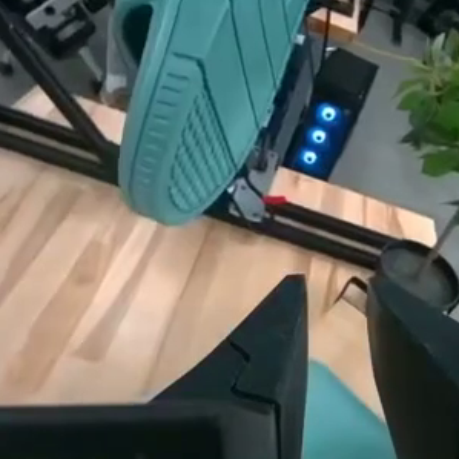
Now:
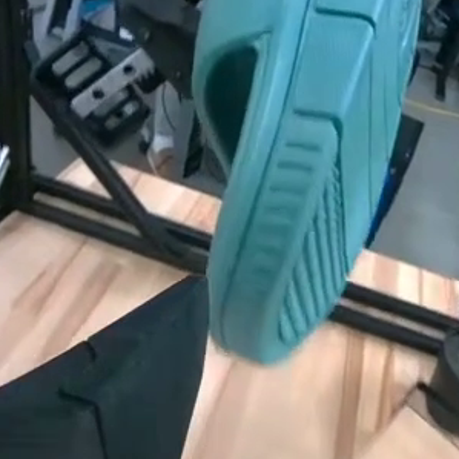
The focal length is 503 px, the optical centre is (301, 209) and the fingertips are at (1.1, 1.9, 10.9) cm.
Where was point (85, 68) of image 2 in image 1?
out of view
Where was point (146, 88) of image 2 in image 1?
[92, 8]
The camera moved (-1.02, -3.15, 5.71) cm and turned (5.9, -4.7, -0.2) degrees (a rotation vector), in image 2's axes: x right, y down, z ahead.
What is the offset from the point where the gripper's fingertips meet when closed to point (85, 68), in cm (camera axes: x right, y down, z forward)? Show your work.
Same point in image 1: out of view, so can't triangulate
Depth by eye ≈ 25.7 cm
Right of the camera = (x − centre x) × depth / focal length = (85 − 301) × 25.7 / 503 = -11.0 cm
Down from the camera = (y − centre y) × depth / focal length = (68 − 209) × 25.7 / 503 = -7.2 cm
From the fingertips = (right, down, depth) − fingertips = (-11.0, -7.2, 25.7) − (1.1, 1.9, 10.9) = (-12.1, -9.1, 14.8) cm
Between the fingers? no
